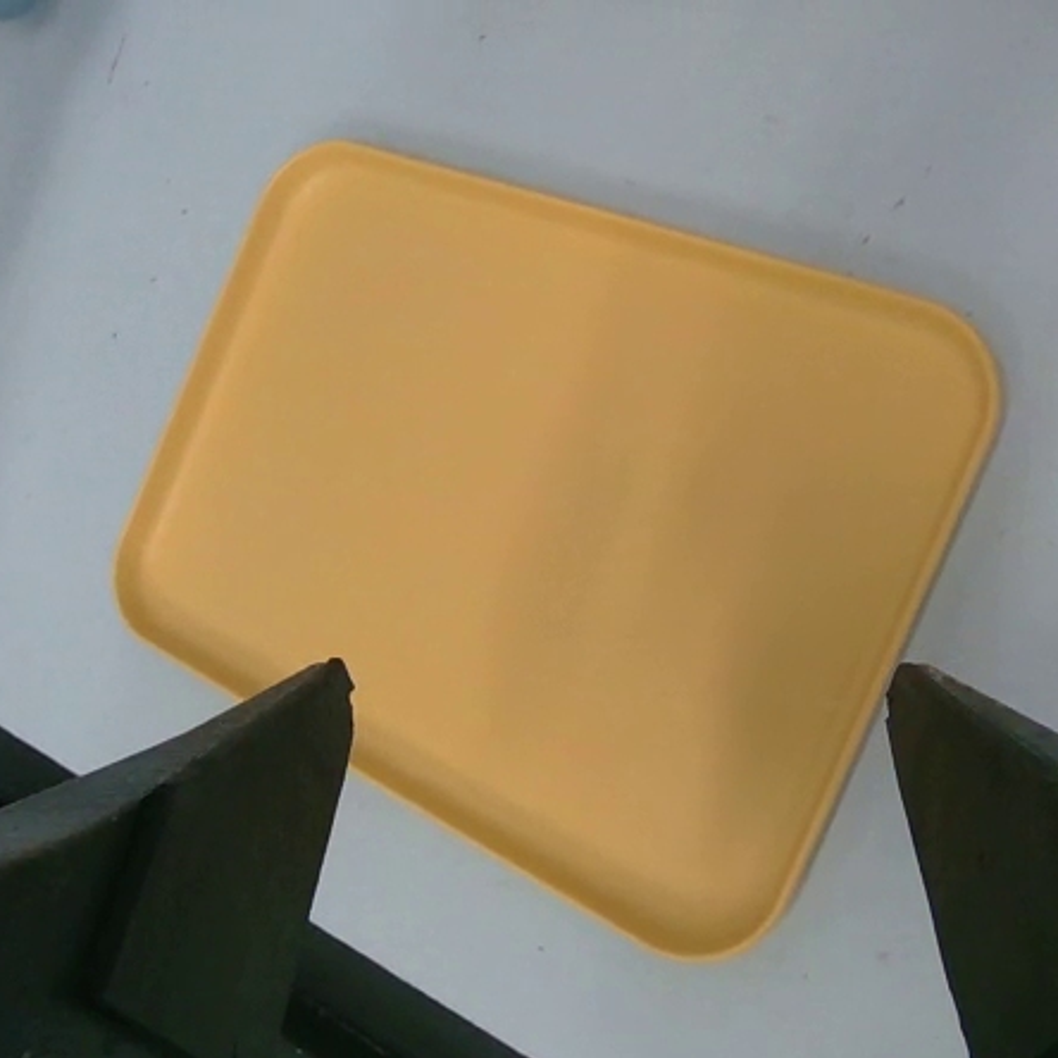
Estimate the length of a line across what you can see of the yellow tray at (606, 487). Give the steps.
Actual size ≈ 22.6 cm
Edges: (418, 805), (665, 229)
Size in the image = sqrt((665 - 418)^2 + (805 - 229)^2) = 627 px
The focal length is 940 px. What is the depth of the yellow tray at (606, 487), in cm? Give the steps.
Depth = focal length * actual size / size in the image = 940 * 22.6 / 627 = 33.9 cm
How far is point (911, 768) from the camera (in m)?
0.139
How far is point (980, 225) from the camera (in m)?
0.299
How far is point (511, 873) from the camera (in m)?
0.328
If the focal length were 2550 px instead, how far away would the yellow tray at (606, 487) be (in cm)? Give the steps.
Depth = focal length * actual size / size in the image = 2550 * 22.6 / 627 = 91.9 cm
